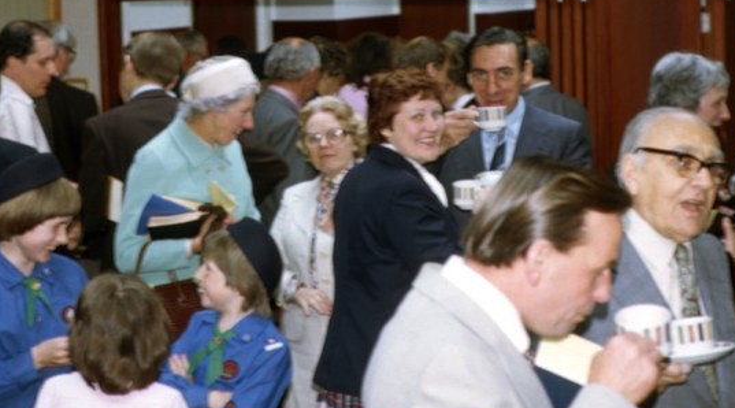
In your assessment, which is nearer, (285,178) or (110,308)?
(110,308)

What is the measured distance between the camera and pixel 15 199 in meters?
4.57

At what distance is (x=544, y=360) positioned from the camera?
9.96ft

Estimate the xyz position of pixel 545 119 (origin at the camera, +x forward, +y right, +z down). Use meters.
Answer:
(6.05, 0.66, -0.31)

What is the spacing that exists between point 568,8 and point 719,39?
818 millimetres

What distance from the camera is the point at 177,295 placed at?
18.3ft

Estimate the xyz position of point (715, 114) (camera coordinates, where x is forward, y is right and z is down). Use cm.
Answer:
(642, 136, -35)

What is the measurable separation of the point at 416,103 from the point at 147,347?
1.23 meters

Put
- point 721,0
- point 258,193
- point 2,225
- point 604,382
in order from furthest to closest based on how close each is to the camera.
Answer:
point 721,0 → point 258,193 → point 2,225 → point 604,382

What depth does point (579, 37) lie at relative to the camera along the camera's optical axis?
8.76 m

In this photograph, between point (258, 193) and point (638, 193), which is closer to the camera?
point (638, 193)

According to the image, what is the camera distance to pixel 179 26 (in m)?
11.6

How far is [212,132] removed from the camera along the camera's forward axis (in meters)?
5.63

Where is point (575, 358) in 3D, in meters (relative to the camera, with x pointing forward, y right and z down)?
(3.07, 0.39, 0.29)

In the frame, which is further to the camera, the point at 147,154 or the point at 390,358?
the point at 147,154

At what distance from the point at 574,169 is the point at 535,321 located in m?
0.29

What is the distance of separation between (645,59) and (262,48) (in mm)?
4364

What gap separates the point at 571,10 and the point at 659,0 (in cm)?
47

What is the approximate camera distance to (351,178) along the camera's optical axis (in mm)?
4873

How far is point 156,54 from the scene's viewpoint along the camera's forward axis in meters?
6.49

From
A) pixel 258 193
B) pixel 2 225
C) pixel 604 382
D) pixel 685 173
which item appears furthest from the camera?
pixel 258 193

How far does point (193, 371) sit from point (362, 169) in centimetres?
79

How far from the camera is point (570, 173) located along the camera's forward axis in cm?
267
